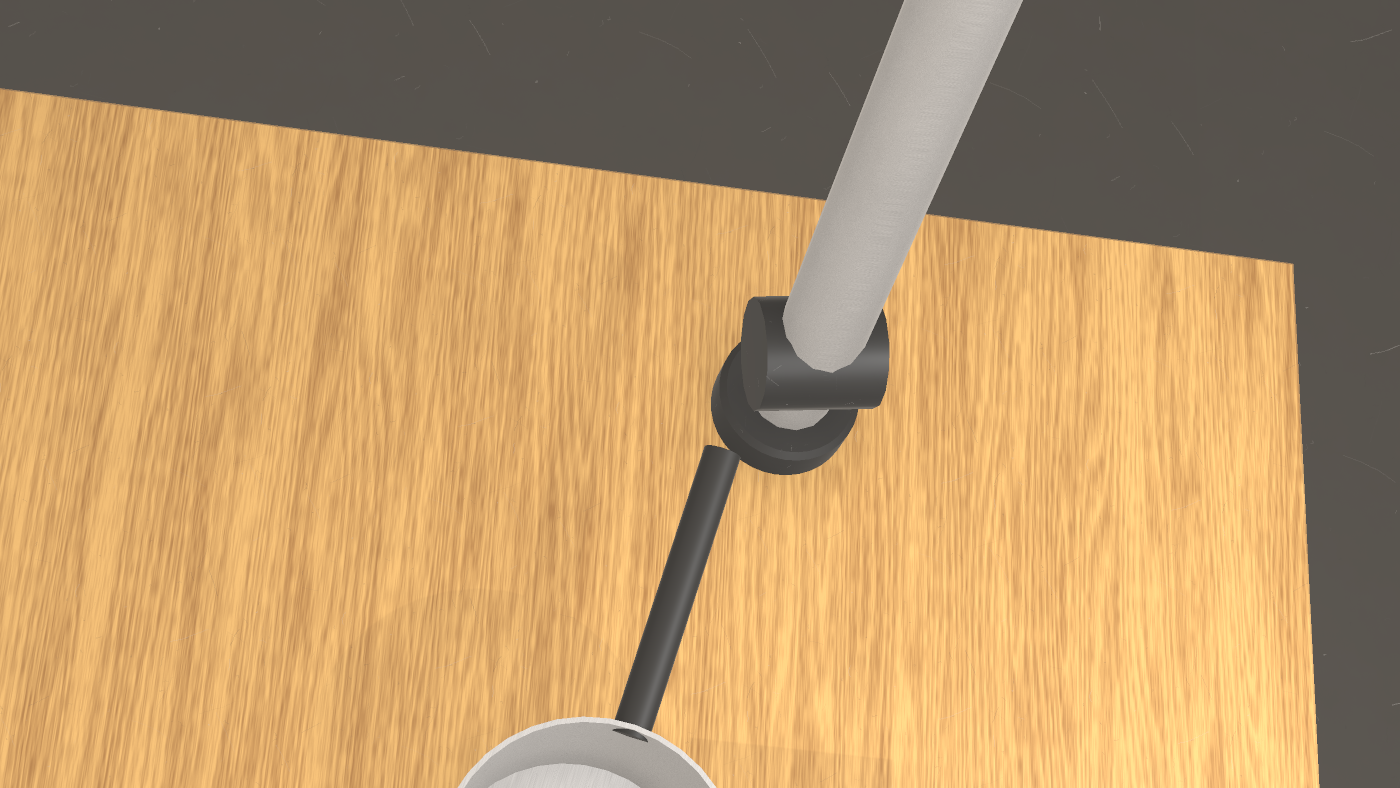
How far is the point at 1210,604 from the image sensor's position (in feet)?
4.992

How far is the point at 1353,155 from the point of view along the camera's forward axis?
2.530 meters

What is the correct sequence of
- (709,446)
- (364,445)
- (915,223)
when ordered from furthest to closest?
1. (364,445)
2. (709,446)
3. (915,223)

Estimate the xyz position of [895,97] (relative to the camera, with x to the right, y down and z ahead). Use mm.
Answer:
(97, -148, 1181)

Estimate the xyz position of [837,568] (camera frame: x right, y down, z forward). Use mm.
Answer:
(86, 109, 1482)

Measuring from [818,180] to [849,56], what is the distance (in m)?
0.152

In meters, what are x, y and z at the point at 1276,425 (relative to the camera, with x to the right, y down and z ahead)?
(0.384, 0.021, 1.579)

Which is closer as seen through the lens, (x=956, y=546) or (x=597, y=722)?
(x=597, y=722)

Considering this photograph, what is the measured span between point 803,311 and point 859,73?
1133 mm

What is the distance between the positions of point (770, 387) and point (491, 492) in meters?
0.192

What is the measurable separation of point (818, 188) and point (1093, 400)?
86.8 centimetres

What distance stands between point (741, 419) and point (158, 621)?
37.1 cm

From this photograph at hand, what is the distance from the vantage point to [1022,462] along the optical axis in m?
1.533

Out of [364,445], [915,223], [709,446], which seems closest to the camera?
[915,223]

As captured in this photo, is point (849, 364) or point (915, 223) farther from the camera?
point (849, 364)

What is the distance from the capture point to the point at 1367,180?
252.1 centimetres

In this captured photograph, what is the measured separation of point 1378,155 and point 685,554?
144.1cm

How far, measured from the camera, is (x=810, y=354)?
1382 millimetres

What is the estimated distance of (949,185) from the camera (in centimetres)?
242.0

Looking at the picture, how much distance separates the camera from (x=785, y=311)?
1.386 metres

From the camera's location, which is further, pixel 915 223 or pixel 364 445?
pixel 364 445

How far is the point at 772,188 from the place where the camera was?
238.0 cm

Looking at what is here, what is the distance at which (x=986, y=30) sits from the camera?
112.3 centimetres
